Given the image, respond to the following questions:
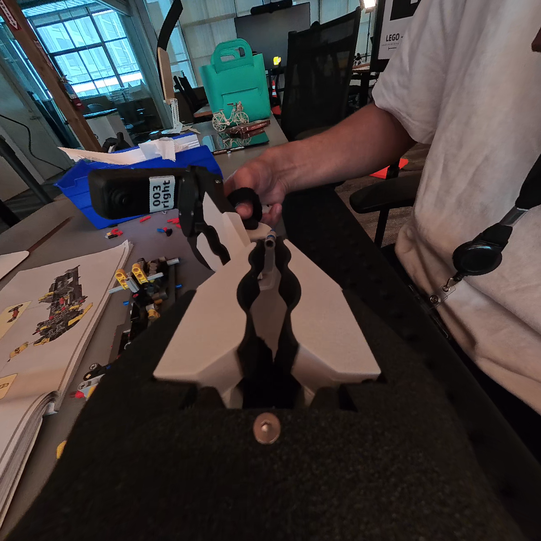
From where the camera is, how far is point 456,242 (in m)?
0.23

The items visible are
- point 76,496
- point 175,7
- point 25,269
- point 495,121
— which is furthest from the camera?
point 175,7

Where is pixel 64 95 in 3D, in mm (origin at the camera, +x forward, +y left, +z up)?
(3152, 2854, 2424)

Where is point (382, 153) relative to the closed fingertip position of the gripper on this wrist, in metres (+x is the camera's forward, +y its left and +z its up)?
(0.199, -0.173, 0.167)

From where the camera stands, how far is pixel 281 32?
15.517ft

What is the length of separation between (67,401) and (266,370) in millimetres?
182

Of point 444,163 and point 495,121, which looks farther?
point 444,163

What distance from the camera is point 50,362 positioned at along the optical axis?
0.23 meters

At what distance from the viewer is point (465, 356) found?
21.7 cm

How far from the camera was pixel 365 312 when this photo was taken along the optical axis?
3.36 inches

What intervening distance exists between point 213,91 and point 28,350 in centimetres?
130.3

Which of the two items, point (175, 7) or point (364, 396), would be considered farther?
point (175, 7)

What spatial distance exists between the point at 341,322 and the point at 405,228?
33.1 centimetres

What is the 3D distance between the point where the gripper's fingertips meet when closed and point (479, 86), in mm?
238

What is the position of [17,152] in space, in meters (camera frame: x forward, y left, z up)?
(3.678, 4.094, 1.906)

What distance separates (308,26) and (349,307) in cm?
684.7

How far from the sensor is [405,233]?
33.7 cm

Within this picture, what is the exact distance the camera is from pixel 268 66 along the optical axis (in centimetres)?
477.8

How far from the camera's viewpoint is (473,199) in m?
0.22

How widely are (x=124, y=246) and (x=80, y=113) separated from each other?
4.56m

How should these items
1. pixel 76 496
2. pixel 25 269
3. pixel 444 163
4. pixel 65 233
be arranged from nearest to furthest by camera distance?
pixel 76 496
pixel 444 163
pixel 25 269
pixel 65 233

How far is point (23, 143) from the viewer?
3789 millimetres

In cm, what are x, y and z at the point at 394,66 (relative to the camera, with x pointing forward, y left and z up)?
(30.4, -16.6, 27.3)

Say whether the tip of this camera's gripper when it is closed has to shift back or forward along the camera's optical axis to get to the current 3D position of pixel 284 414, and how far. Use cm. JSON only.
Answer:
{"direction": "back", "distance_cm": 10.0}

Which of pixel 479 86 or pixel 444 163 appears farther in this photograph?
pixel 444 163

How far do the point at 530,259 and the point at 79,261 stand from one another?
0.57 metres

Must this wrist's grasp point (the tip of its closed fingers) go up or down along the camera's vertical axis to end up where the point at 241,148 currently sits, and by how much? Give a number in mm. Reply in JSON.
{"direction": "up", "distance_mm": 420}
